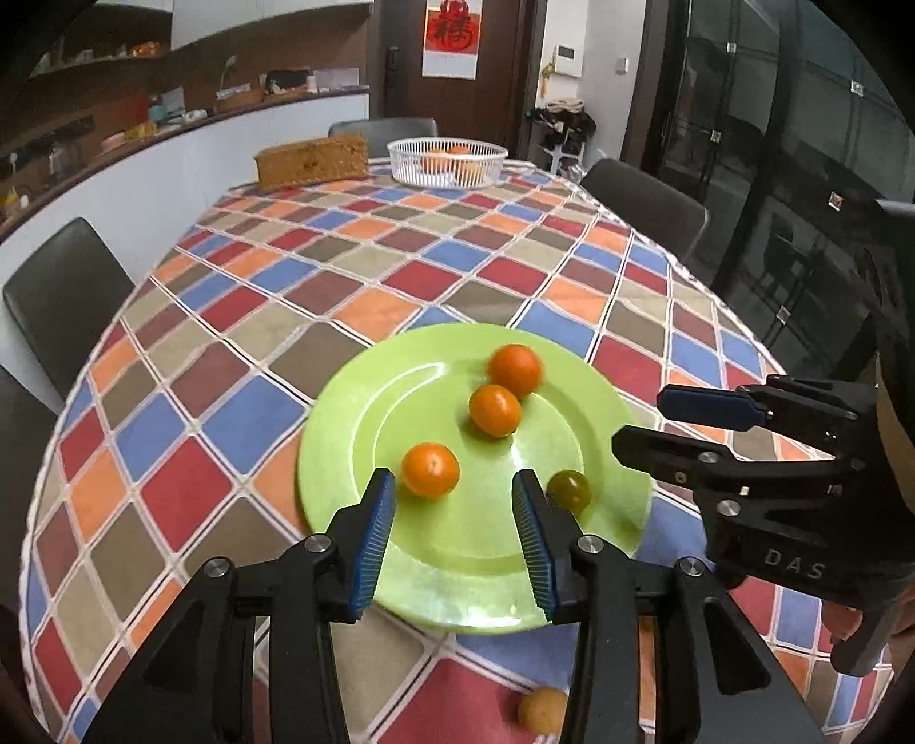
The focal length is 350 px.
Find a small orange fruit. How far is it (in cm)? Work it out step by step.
Location: (493, 406)
Opposite edges: (475, 390), (515, 429)
Size in pixels = √((515 - 475)² + (429 - 390)²) = 56 px
Physical size ≈ 3.5 cm
Depth = focal length × physical size / size in pixels = 350 × 3.5 / 56 = 21.9 cm
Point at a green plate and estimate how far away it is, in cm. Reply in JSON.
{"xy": [452, 569], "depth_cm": 16.4}
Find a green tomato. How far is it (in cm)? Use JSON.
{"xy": [570, 489], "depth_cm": 18.2}
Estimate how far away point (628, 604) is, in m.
0.051
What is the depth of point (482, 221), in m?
0.498
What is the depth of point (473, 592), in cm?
15.2
